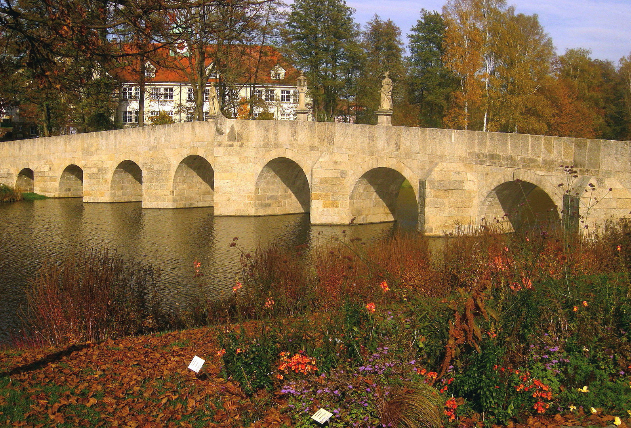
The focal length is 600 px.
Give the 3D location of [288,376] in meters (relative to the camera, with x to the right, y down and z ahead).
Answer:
(-0.21, 1.26, 4.70)

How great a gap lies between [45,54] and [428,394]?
4.89 m

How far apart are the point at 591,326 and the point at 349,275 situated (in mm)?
2854

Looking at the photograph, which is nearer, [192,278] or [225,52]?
[192,278]

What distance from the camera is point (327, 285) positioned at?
285 inches

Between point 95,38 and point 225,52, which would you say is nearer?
point 95,38

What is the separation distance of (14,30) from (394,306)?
14.8ft

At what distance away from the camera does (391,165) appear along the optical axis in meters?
15.9

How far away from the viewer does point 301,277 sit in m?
7.74

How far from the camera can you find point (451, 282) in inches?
286

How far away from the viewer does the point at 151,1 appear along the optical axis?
17.6 feet

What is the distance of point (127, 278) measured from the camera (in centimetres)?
862

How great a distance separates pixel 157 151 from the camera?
71.1ft

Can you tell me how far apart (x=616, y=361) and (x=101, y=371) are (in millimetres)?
4244

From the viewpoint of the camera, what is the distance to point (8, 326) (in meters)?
7.37

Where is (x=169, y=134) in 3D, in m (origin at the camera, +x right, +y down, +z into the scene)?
(-5.12, -2.80, 21.12)

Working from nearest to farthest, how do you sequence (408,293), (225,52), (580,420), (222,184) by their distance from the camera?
(580,420), (408,293), (222,184), (225,52)

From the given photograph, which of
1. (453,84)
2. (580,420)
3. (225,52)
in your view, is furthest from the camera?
(453,84)

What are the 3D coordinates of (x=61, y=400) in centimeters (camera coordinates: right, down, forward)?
(-191, 140, 453)

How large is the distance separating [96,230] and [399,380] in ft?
45.4

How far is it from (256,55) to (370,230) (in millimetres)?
17654

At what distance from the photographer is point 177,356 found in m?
5.54

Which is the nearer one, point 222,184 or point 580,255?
point 580,255
